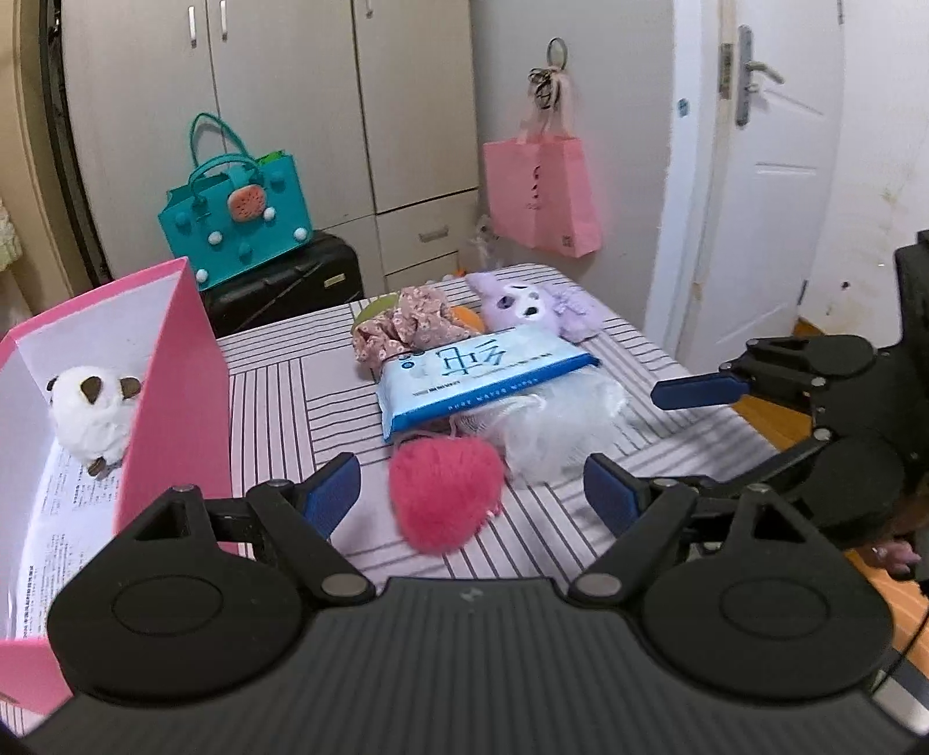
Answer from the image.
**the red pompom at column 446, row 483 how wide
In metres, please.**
0.056

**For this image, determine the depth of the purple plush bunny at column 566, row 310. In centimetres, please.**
34.2

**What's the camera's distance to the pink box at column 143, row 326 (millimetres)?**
277

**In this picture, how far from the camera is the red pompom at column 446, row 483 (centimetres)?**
20.3

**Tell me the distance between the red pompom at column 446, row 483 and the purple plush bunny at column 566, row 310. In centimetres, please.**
19.2

